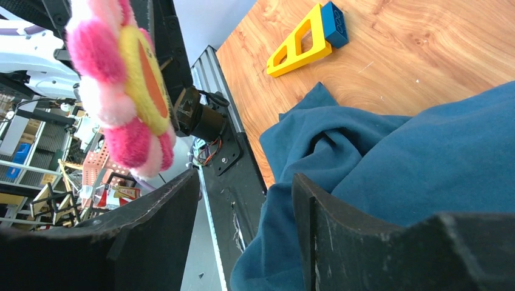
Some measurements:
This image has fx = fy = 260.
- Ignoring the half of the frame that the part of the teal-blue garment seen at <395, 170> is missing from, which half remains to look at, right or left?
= right
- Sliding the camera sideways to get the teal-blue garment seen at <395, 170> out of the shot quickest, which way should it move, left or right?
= left
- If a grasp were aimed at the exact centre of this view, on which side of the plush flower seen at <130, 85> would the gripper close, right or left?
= right
